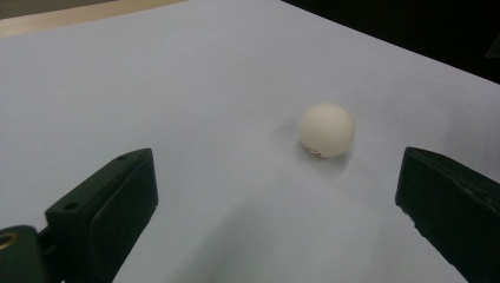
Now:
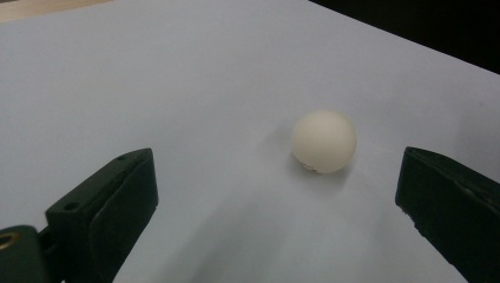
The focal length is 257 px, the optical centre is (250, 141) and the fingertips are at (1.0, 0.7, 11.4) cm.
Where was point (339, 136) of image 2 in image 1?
[340, 124]
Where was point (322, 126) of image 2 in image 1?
[326, 116]
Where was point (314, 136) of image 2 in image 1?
[318, 123]
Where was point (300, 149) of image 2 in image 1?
[306, 135]
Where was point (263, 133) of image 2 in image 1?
[272, 125]
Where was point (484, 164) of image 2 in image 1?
[470, 155]
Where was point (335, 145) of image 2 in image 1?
[337, 132]
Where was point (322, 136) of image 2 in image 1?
[326, 123]
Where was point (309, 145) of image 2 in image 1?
[315, 131]
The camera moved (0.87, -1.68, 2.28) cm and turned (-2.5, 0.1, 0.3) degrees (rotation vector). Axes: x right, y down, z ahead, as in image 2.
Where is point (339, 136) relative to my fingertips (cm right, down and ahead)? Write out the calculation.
In image 1: (340, 124)
Lens distortion: small
With the camera's turn undone = (340, 124) rotated by (2.5, -0.1, -0.3) degrees = (340, 112)
Parallax in y = 112 - 136 = -24 px
Pixels from centre = 112 - 141 = -29 px
Depth = (focal length * move down - pixels from centre * move ahead) / parallax = (257 * (-1.68) - (-29) * 2.28) / (-24) = (-431.76 - (-66.12)) / (-24) = -365.64 / (-24) = 15.2 cm
Right of the camera = (x - centre x) * depth / focal length = (339 - 250) * 15.2 / 257 = 5.3 cm
Down from the camera = (y - centre y) * depth / focal length = (136 - 141) * 15.2 / 257 = -0.3 cm
From the fingertips = (right, down, depth) - fingertips = (5.3, -0.3, 15.2) - (1.0, 0.7, 11.4) = (4.3, -1.0, 3.8) cm
Is that point where the fingertips would close? no
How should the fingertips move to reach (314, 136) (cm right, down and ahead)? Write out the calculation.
In image 1: (318, 123)
Lens distortion: small
With the camera's turn undone = (318, 123) rotated by (2.5, -0.1, -0.3) degrees = (318, 111)
Parallax in y = 111 - 136 = -25 px
Pixels from centre = 111 - 141 = -30 px
Depth = (focal length * move down - pixels from centre * move ahead) / parallax = (257 * (-1.68) - (-30) * 2.28) / (-25) = (-431.76 - (-68.4)) / (-25) = -363.36 / (-25) = 14.5 cm
Right of the camera = (x - centre x) * depth / focal length = (314 - 250) * 14.5 / 257 = 3.6 cm
Down from the camera = (y - centre y) * depth / focal length = (136 - 141) * 14.5 / 257 = -0.3 cm
From the fingertips = (right, down, depth) - fingertips = (3.6, -0.3, 14.5) - (1.0, 0.7, 11.4) = (2.6, -1.0, 3.1) cm
Is that point where the fingertips would close? no
